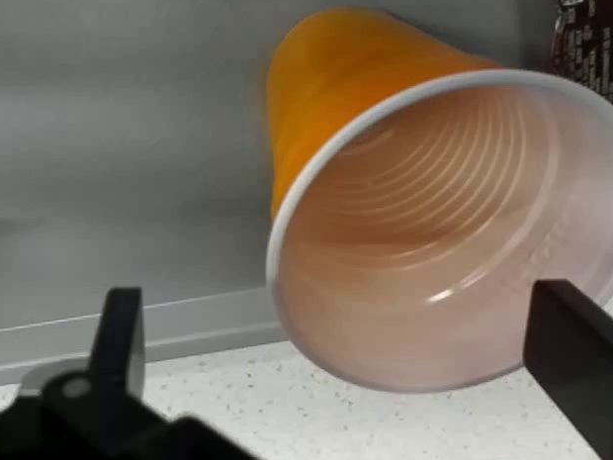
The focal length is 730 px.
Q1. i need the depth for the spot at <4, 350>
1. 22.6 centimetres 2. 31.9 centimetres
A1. 2

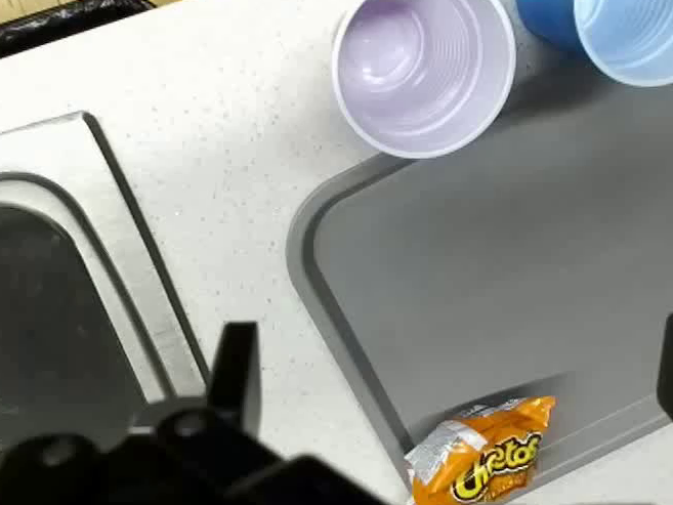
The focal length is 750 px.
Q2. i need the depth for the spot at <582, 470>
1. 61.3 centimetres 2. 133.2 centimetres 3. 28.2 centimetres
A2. 1

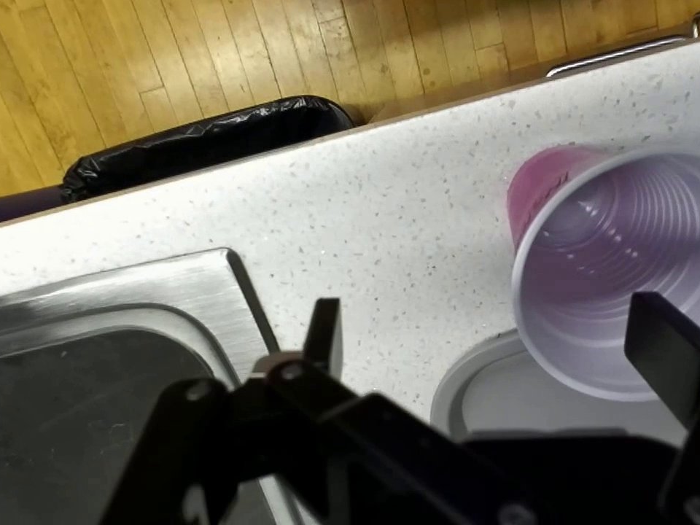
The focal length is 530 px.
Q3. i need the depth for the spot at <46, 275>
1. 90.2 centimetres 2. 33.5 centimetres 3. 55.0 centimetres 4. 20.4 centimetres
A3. 2

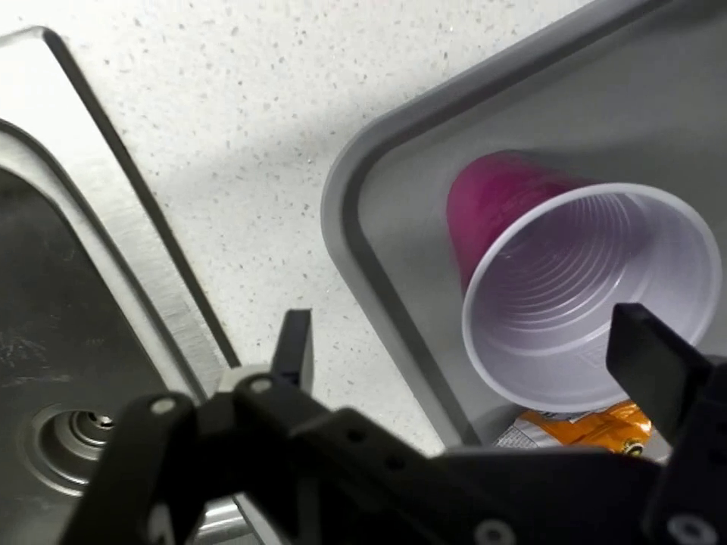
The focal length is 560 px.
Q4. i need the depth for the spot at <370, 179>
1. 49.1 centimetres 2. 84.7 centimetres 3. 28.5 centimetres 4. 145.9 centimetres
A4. 3

